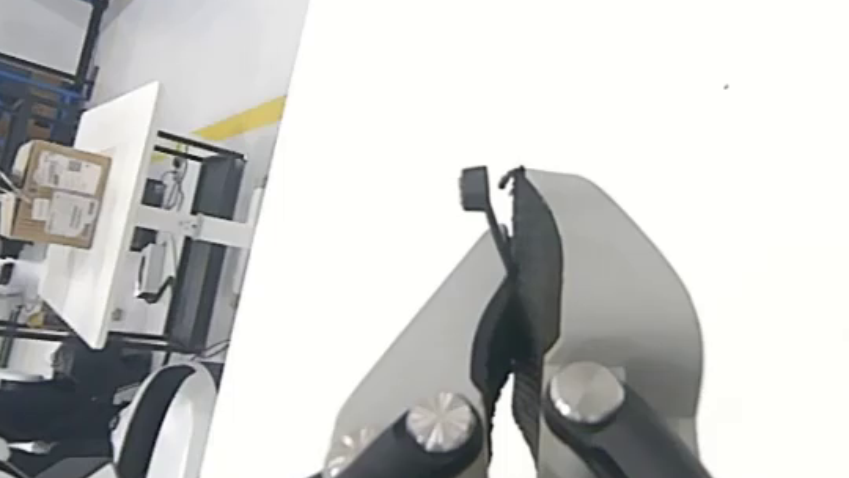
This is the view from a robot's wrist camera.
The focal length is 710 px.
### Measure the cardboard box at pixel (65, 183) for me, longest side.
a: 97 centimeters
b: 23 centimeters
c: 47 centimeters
b: 23 centimeters

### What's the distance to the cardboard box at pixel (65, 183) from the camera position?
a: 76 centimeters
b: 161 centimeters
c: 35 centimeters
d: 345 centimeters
b: 161 centimeters

